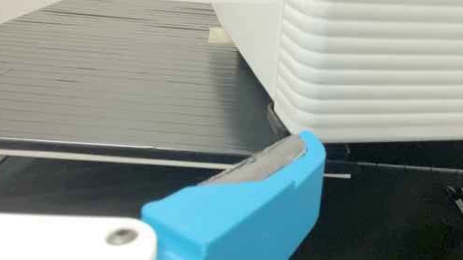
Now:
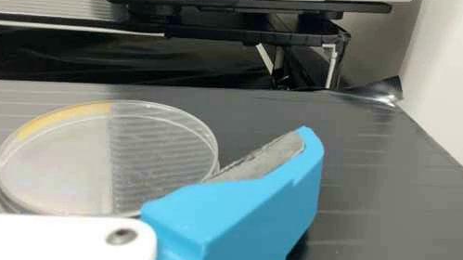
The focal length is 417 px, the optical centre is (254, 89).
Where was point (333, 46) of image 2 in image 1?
out of view
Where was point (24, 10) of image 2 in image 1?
[156, 139]
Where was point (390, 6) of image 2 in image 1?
out of view
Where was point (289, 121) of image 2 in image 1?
out of view
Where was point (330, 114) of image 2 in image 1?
out of view
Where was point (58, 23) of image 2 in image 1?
[202, 161]
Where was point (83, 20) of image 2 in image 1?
[236, 157]
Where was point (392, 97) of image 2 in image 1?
out of view
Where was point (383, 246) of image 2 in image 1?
out of view
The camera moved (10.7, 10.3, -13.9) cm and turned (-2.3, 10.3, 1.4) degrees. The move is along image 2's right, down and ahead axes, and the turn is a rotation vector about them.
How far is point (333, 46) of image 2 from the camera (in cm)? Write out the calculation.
In image 1: out of view, so can't triangulate
Depth by eye ≈ 45.4 cm
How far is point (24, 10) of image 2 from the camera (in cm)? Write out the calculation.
In image 1: (156, 139)
Lens distortion: small
Without the rotation = (156, 139) rotated by (2.3, -10.3, -1.4) degrees = (74, 128)
Disparity in y = 128 - 10 = 118 px
Pixels from centre = 128 - 89 = 39 px
Depth = (focal length · move down - pixels from centre · move ahead) / disparity = (417 · 10.3 - 39 · (-13.9)) / 118 = (4295.1 - (-542.1)) / 118 = 4837.2 / 118 = 41.0 cm
